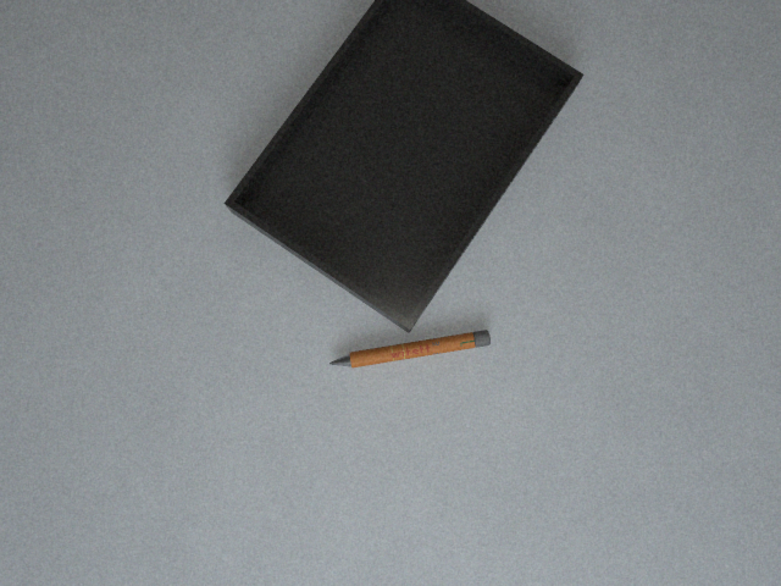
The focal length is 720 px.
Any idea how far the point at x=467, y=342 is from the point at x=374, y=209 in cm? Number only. 14.0
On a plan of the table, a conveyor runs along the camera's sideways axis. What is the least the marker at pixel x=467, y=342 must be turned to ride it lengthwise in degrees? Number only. 9
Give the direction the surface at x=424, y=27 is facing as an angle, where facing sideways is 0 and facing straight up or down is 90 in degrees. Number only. 90
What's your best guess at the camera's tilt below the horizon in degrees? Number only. 81
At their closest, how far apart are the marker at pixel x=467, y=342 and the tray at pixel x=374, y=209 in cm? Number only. 0.8
